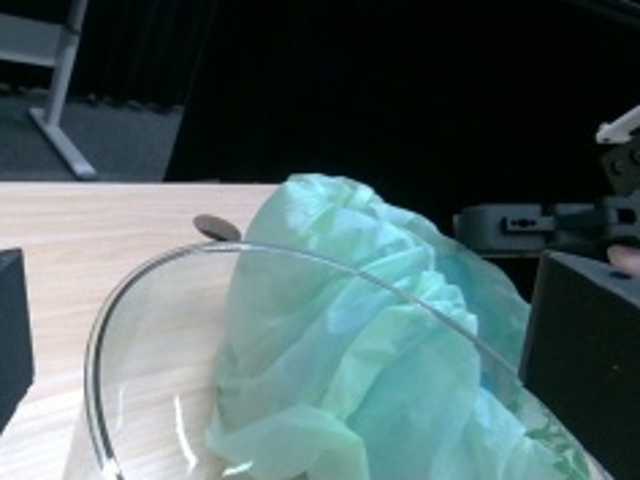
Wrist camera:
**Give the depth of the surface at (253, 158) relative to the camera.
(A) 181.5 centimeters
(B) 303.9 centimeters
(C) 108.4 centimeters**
A

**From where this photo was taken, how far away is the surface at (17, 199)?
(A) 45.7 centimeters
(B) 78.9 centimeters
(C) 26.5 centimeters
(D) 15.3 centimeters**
A

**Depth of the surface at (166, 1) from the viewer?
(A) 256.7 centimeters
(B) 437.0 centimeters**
A

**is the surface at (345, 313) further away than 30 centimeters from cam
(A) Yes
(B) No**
B

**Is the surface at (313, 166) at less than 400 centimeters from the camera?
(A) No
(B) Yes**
B

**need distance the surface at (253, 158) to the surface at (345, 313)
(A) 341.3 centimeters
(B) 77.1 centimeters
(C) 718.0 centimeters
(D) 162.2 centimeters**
D

